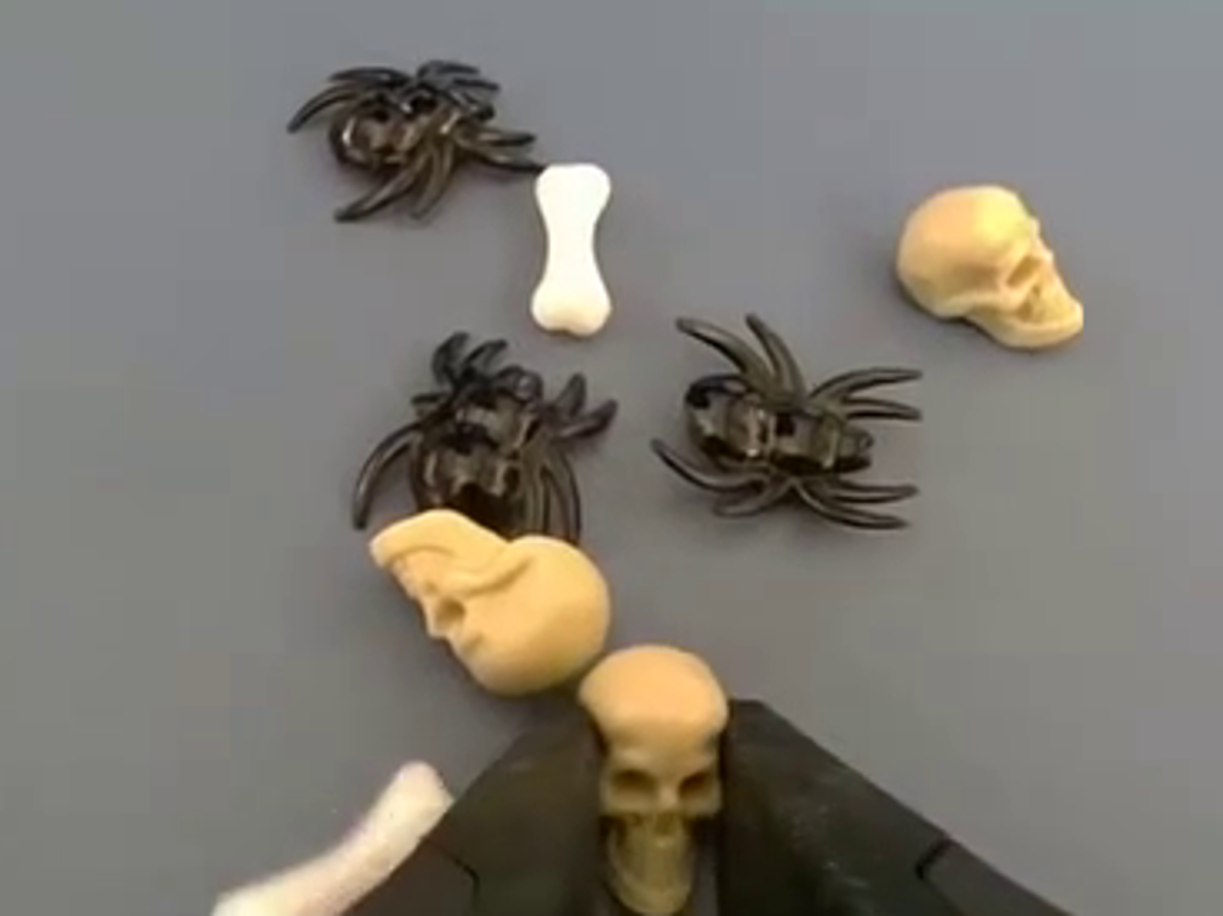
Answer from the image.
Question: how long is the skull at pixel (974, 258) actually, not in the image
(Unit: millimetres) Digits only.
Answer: 22

